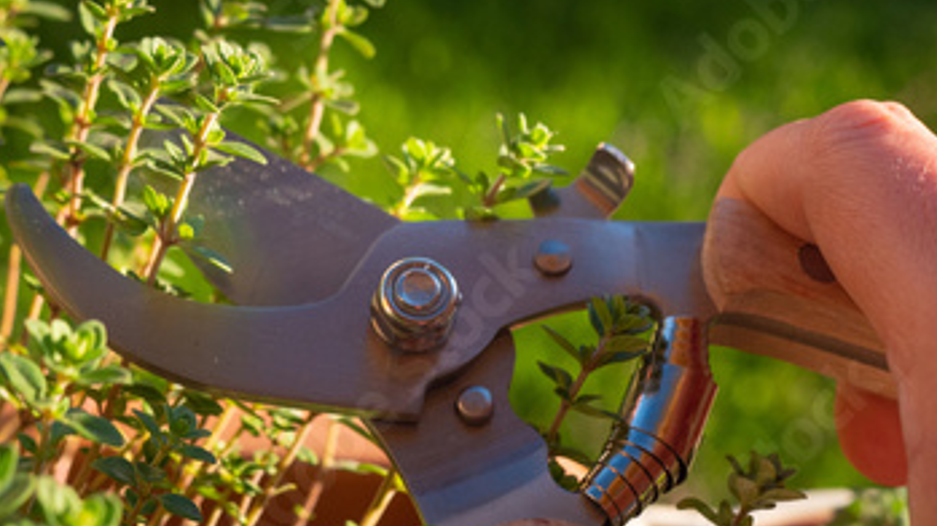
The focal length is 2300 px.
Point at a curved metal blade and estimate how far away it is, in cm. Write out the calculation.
Location: (224, 331)
Opposite edges: (14, 234), (417, 401)
Span in the image = √((417 - 14)² + (401 - 234)²) = 436 px
Actual span ≈ 6.7 cm
Depth = focal length × actual span / span in the image = 2300 × 6.7 / 436 = 35.3 cm
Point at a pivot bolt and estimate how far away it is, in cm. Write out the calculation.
Location: (414, 304)
Opposite edges: (396, 344), (433, 261)
Span in the image = √((433 - 396)² + (344 - 261)²) = 91 px
Actual span ≈ 1.4 cm
Depth = focal length × actual span / span in the image = 2300 × 1.4 / 91 = 35.4 cm
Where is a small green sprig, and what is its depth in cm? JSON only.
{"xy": [344, 14], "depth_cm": 40.4}
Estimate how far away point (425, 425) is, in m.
0.356
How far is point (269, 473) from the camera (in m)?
0.393
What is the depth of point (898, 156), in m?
0.326
